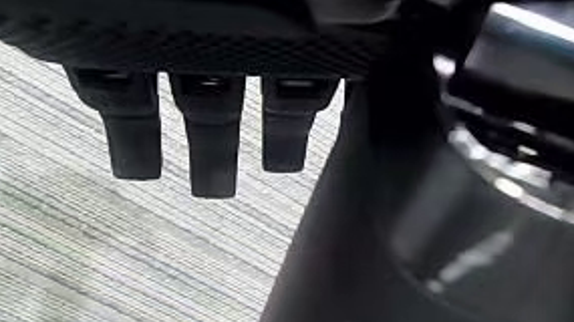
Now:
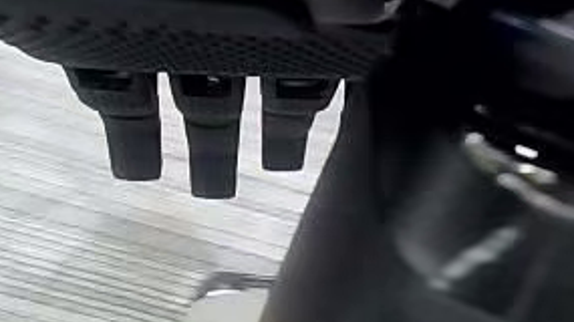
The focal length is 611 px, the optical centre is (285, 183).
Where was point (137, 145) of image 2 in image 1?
on the gripper
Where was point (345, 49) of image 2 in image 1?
on the gripper
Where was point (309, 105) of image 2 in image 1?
on the gripper
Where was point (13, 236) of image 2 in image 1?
out of view
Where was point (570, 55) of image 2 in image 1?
on the gripper
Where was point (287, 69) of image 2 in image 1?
on the gripper
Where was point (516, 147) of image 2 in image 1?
on the gripper
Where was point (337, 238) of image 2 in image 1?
on the gripper
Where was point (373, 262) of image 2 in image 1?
on the gripper
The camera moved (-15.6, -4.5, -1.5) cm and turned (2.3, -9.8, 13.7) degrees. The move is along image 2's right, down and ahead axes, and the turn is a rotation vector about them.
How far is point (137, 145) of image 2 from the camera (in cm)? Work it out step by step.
Match in image 1: it moves with the camera, so can't triangulate
Depth ≈ 15.8 cm
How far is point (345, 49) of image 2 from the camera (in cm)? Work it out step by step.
Match in image 1: it moves with the camera, so can't triangulate
Depth ≈ 6.9 cm
